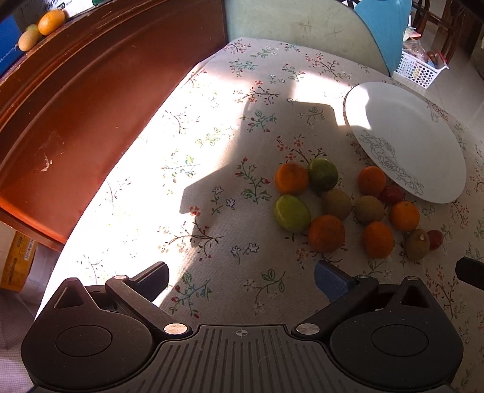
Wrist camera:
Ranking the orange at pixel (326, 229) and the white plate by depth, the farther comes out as the white plate.
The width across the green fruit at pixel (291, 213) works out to 1.4 inches.
